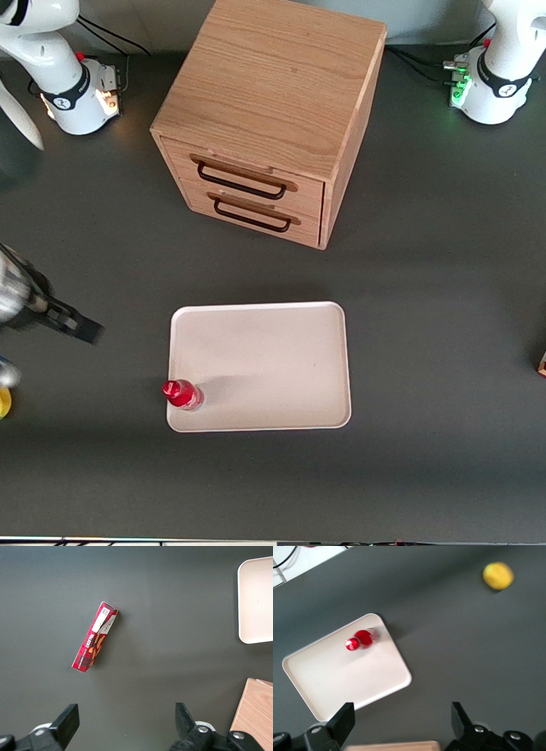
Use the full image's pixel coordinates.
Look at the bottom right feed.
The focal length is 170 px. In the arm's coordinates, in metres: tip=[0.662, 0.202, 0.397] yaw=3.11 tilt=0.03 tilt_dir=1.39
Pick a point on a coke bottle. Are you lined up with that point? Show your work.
Coke bottle: pixel (360, 640)
Spot straight below the gripper: (409, 646)
Gap right in the picture ≈ -0.115 m
Gap up in the picture ≈ 0.038 m
Picture right, in the arm's axes = (cos(yaw), sin(yaw)) = (cos(3.11), sin(3.11)) = (-1.000, 0.032)
Picture up, in the arm's axes = (-sin(yaw), cos(yaw)) = (-0.032, -1.000)
Move = gap right * picture right + gap up * picture up = -0.115 * (-1.000, 0.032) + 0.038 * (-0.032, -1.000) = (0.114, -0.042) m
Target = tip + move = (0.662, 0.202) + (0.114, -0.042) = (0.776, 0.160) m
Distance to move = sqrt(0.114^2 + (-0.042)^2) = 0.121 m
Lined up (within 0.02 m)? 0.121 >= 0.02, so no
